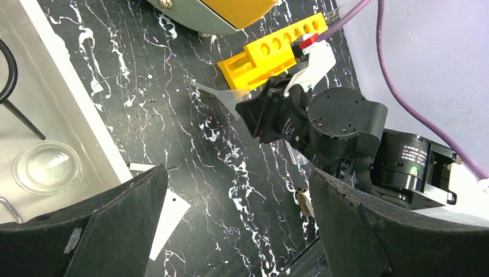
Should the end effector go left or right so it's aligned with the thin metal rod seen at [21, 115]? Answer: Left
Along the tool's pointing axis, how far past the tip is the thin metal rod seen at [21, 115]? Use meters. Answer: About 0.094 meters
